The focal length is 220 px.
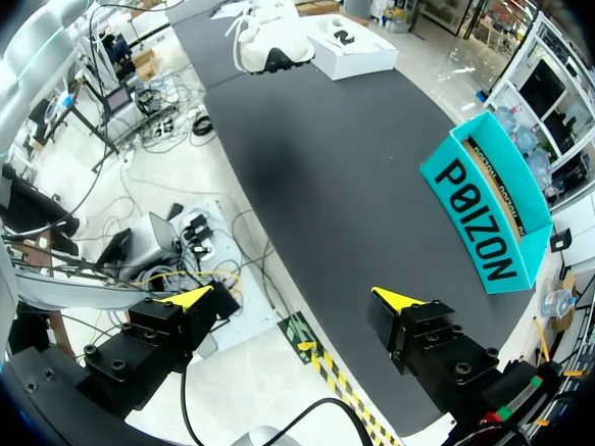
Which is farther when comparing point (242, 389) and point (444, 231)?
point (242, 389)

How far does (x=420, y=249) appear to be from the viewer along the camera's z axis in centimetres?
42.8

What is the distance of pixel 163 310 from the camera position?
0.065m

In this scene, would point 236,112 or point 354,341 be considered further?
point 236,112

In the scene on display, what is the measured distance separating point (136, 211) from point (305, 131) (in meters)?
1.440

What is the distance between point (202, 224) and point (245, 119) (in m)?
0.732

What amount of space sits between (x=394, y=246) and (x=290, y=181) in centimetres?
27.1

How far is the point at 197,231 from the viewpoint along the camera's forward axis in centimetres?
107.5

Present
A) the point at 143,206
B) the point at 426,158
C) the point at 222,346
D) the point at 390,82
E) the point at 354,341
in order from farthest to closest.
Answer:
1. the point at 143,206
2. the point at 222,346
3. the point at 390,82
4. the point at 426,158
5. the point at 354,341

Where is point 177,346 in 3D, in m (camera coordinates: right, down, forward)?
(-0.046, 0.048, 0.063)

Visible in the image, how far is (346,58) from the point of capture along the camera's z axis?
502mm

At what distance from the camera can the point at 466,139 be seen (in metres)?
0.505

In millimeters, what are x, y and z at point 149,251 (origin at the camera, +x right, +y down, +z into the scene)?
(-715, 145, 864)

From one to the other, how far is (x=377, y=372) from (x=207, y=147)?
62.13 inches

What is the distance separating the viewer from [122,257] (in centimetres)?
82.5

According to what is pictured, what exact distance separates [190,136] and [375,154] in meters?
1.479

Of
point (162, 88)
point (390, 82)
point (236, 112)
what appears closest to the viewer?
point (236, 112)

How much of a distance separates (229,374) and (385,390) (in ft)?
3.383

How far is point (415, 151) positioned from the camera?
50.0 cm

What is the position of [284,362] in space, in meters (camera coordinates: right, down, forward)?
(-0.071, 0.786, 1.029)

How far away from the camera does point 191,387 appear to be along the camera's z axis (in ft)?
3.144

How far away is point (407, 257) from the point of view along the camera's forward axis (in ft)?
1.391

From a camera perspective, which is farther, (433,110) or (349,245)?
(433,110)
